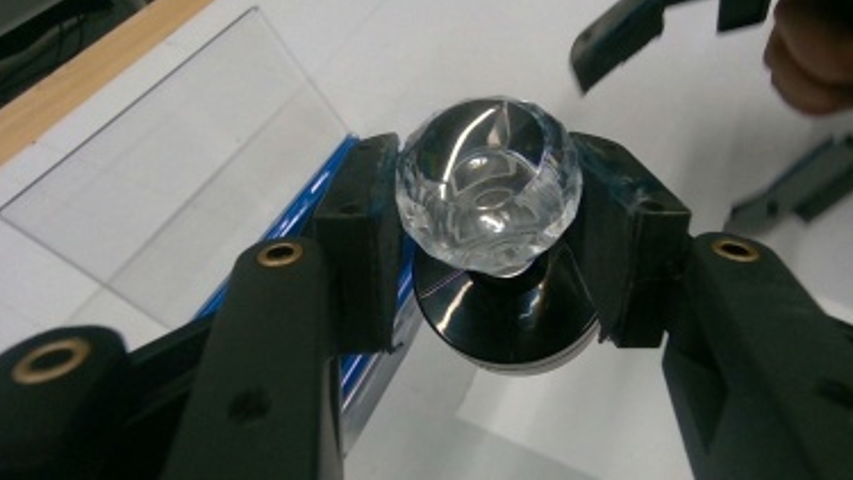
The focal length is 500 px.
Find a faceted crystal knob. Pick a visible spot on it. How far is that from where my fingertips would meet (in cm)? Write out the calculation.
Where the fingertips would meet: at (479, 186), depth ≈ 10.8 cm
Faceted crystal knob: at (487, 171), depth ≈ 9.4 cm
Ahead = object depth - fingertip depth = 9.4 - 10.8 = -1.4 cm
Right of the fingertips ≈ 0.1 cm
Down from the fingertips ≈ -0.2 cm
Total distance = √(ahead² + right² + down²) = √((-1.4)² + 0.1² + (-0.2)²) = 1.4 cm
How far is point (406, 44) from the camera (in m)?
0.362
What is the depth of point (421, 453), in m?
0.197
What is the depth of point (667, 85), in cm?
31.0
